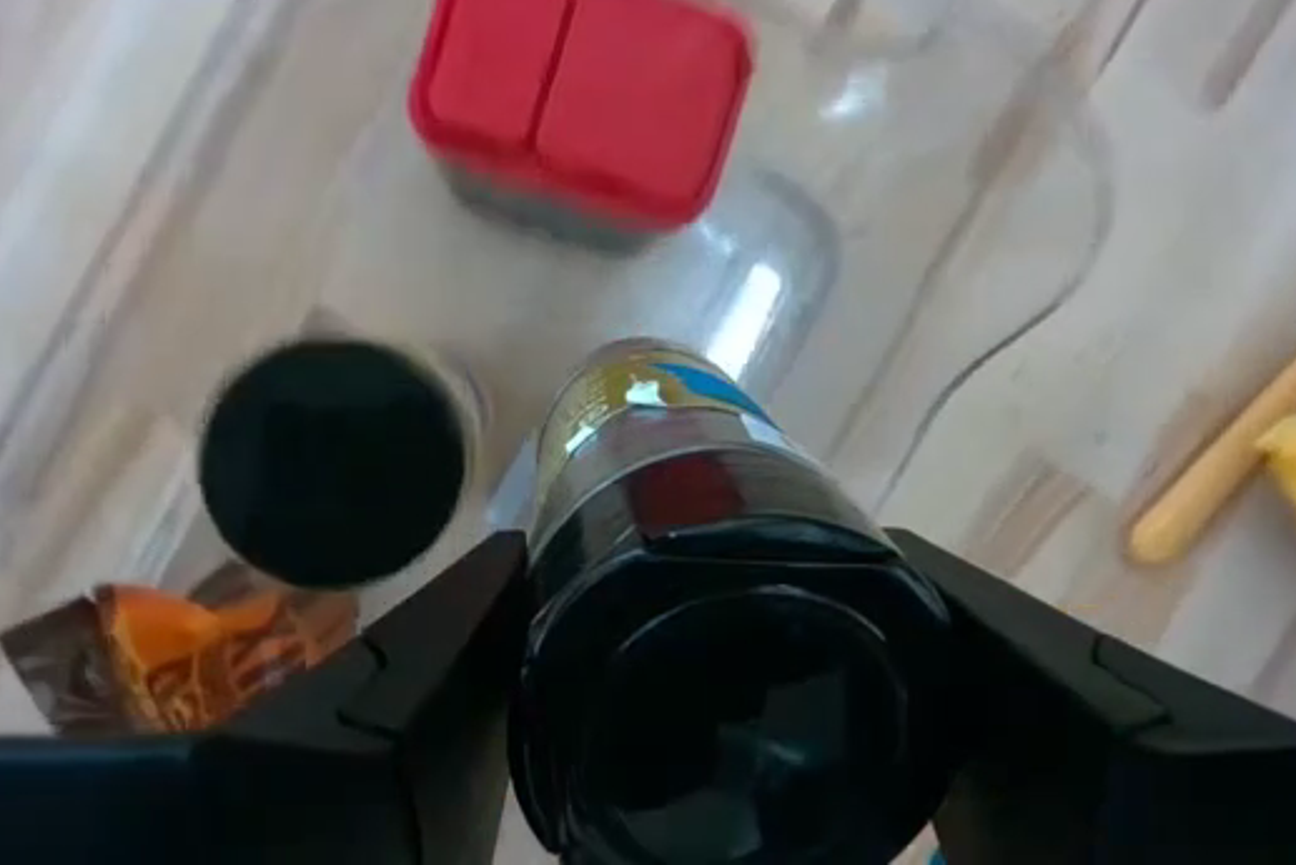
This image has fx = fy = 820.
Prompt: Could you tell me whether the black lid at pixel [334, 437] would fit into a gap 3 inches wide?
1: No 2: Yes
Response: 2

Prompt: What's the z-distance of the black lid at pixel [334, 437] from the camera?
1: 2.8 inches 2: 1.5 inches 3: 0.8 inches 4: 5.4 inches
Response: 4

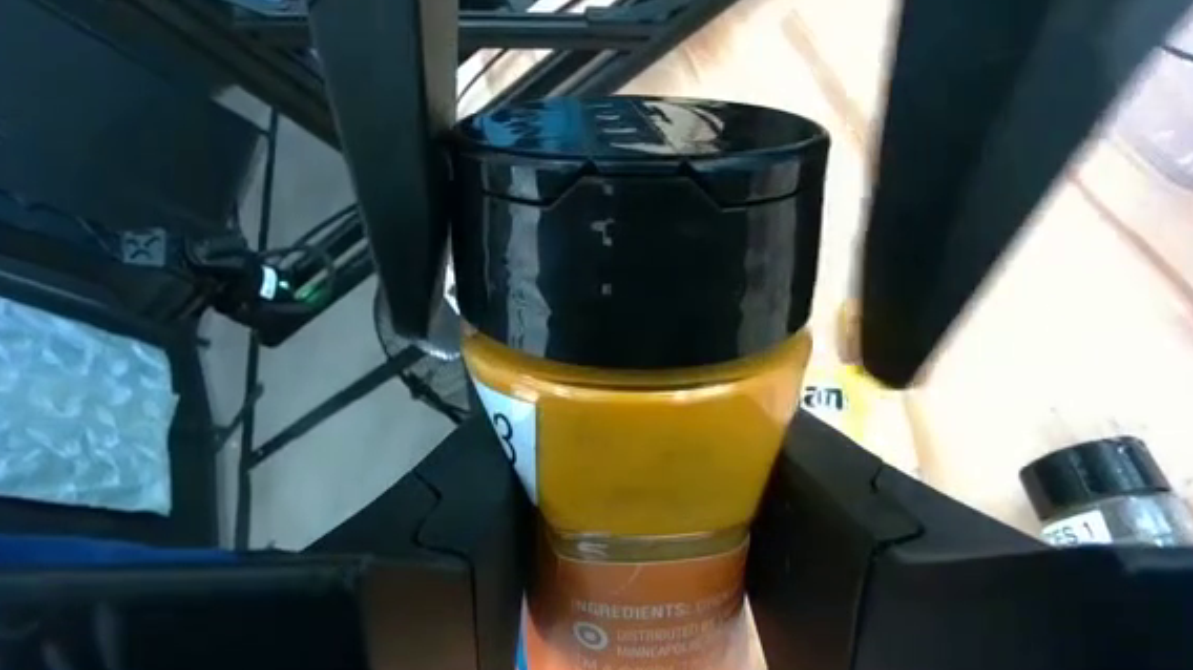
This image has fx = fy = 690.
Prompt: What's the z-distance of the cap at pixel [1107, 467] from the camera?
1: 9.7 inches 2: 5.3 inches
Response: 1

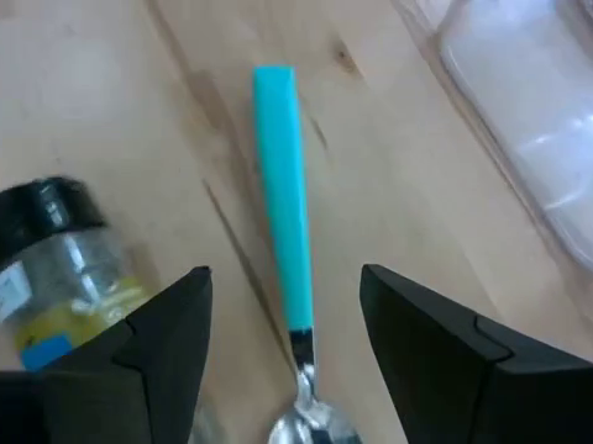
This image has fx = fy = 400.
Prompt: What's the z-distance of the small seasoning jar at pixel [63, 287] from the camera?
1: 4.7 inches 2: 9.5 inches
Response: 1

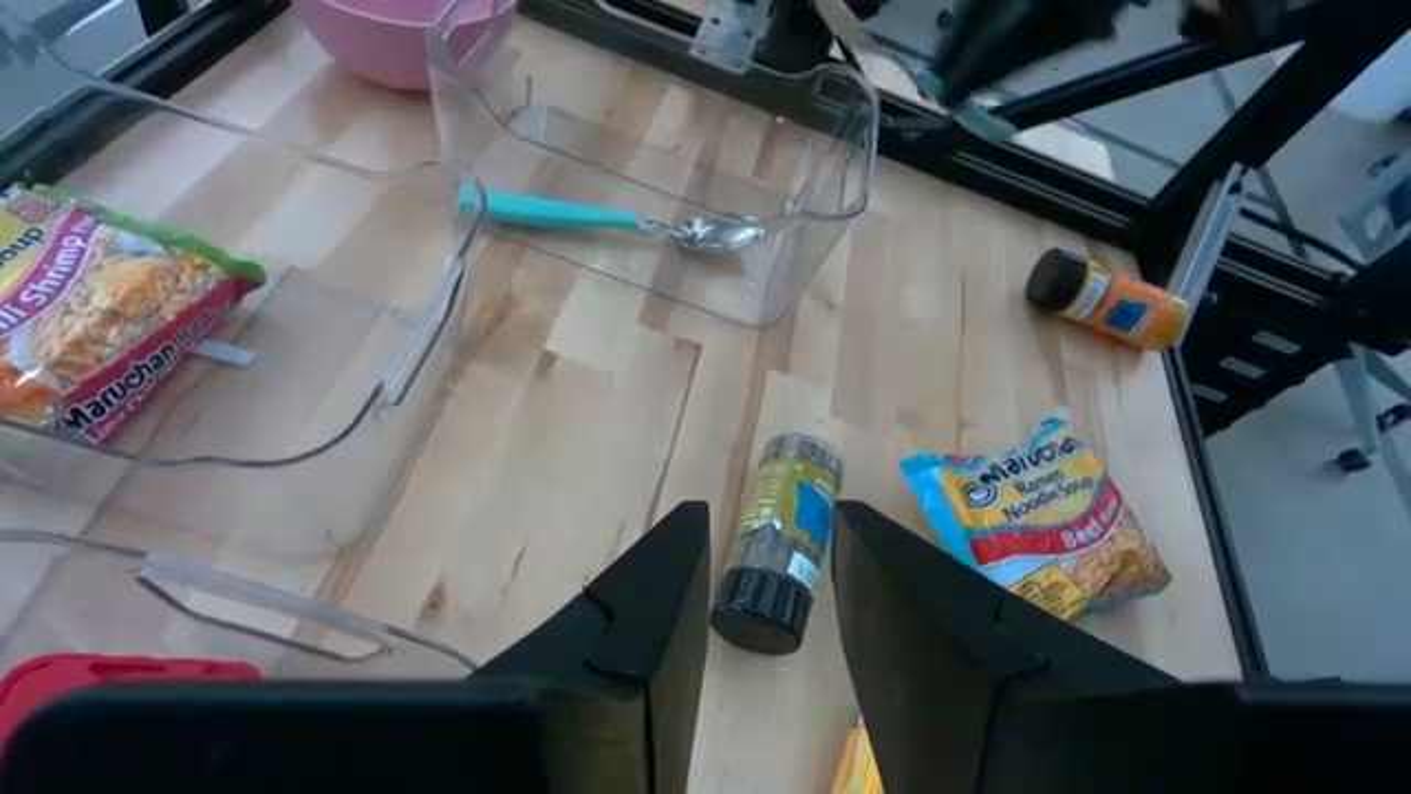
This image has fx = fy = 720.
Prompt: What's the z-distance of the pink bowl at pixel [369, 31] from the camera?
1: 17.0 inches 2: 4.8 inches 3: 9.0 inches
Response: 1

